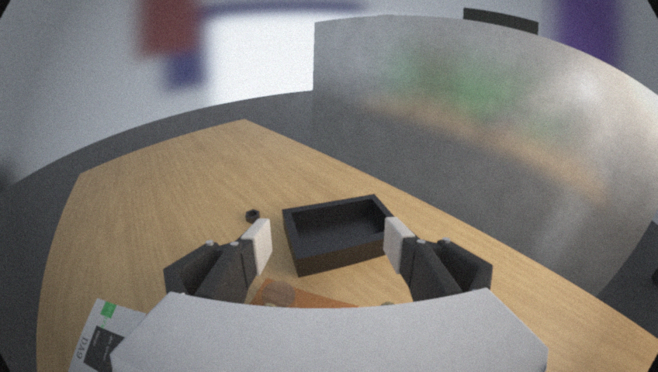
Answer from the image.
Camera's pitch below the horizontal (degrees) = 31
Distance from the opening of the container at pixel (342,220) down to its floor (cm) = 1.8
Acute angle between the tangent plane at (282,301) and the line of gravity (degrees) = 90
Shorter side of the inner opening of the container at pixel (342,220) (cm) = 5.4
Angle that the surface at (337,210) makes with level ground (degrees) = 90
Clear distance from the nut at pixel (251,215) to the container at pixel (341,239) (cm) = 3.1
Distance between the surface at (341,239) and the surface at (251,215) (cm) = 11.2
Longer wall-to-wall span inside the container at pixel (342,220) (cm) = 9.3
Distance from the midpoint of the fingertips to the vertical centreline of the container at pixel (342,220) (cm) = 5.7
